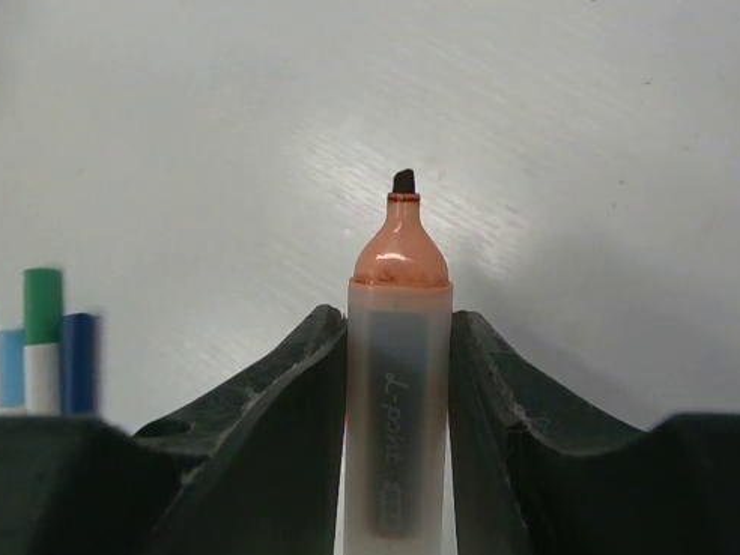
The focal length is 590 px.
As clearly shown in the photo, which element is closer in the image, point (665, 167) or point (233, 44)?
point (665, 167)

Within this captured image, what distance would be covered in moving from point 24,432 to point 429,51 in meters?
0.202

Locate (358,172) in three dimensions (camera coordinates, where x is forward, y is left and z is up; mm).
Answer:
(216, 4, 39)

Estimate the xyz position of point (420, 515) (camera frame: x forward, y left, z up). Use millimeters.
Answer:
(136, -12, -54)

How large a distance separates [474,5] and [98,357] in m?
0.198

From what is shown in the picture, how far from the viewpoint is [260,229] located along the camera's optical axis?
22.5cm

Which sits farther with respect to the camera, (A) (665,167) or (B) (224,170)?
(B) (224,170)

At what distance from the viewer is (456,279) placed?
0.677ft

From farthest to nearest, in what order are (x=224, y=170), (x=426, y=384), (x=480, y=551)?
(x=224, y=170) → (x=426, y=384) → (x=480, y=551)

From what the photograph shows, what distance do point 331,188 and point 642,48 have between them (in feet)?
0.392

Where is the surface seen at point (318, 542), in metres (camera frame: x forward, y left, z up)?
(0.093, 0.008, -0.040)

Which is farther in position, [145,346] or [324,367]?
[145,346]

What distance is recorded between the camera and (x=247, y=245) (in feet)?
0.743

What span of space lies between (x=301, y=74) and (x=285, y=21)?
23mm

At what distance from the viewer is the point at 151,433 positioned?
75 mm

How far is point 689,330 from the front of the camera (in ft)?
0.613

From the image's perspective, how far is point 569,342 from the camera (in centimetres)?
19.7

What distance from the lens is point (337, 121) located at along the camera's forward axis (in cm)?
21.9

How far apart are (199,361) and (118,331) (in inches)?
1.46

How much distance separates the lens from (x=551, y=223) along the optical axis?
19.9 centimetres

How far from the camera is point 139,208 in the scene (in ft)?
0.783

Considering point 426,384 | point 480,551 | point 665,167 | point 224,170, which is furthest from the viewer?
point 224,170

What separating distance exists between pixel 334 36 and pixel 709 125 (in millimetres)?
137
